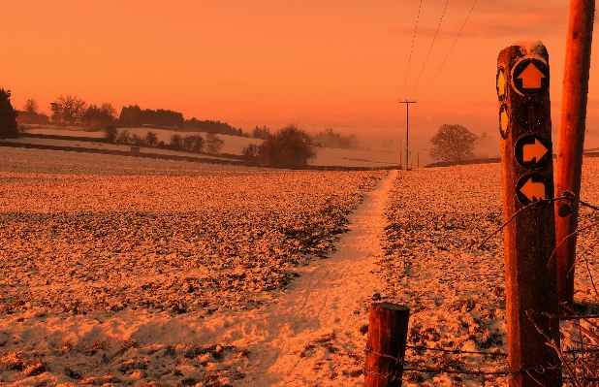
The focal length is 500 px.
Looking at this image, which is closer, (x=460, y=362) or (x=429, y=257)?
(x=460, y=362)

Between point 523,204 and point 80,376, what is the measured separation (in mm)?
6125

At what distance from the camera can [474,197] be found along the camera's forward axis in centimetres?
3078

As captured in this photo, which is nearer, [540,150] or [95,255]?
[540,150]

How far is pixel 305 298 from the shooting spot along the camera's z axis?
10.5 m

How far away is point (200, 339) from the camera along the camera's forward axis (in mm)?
8328

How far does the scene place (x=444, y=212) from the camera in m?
23.2

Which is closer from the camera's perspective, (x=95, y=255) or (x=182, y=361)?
(x=182, y=361)

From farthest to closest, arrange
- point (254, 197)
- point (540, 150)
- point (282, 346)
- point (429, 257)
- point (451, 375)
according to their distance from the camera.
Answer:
point (254, 197) → point (429, 257) → point (282, 346) → point (451, 375) → point (540, 150)

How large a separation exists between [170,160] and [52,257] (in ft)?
221

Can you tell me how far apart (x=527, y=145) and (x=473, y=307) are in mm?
5975

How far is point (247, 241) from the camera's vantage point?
16438mm

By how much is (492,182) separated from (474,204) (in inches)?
661

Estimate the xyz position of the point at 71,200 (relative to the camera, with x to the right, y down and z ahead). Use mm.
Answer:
(-13764, 409, 30359)

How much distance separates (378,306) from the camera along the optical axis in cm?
379

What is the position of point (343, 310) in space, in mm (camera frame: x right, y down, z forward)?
(830, 2207, 9477)

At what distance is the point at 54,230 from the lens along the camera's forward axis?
1880 cm

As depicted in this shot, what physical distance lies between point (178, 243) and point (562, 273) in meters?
11.3

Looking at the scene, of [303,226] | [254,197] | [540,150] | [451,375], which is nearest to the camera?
[540,150]

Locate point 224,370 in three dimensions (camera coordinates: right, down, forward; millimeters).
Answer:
(-1070, 2513, 7172)

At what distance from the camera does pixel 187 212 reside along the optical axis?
24.3m

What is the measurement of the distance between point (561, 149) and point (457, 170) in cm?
5673

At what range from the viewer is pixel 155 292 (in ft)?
35.1
